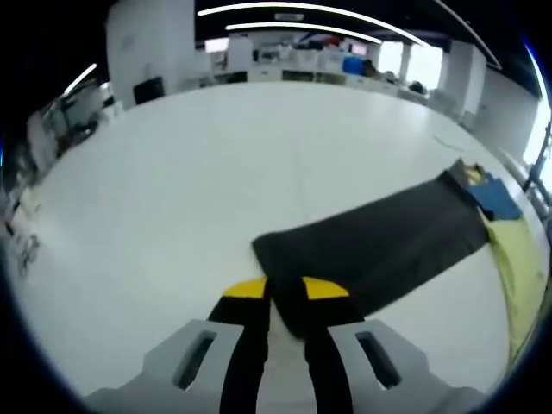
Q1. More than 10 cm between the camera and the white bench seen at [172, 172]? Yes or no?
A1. Yes.

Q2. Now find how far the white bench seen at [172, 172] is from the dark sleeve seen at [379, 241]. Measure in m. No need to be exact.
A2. The real-world distance between the dark sleeve seen at [379, 241] and the white bench seen at [172, 172] is approximately 0.25 m.

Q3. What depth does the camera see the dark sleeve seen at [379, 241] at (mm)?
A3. The range from the camera to the dark sleeve seen at [379, 241] is 139 mm.

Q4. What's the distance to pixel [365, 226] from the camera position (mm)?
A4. Pixel [365, 226] lies at roughly 152 mm from the camera.

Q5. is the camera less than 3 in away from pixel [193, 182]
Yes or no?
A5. No.

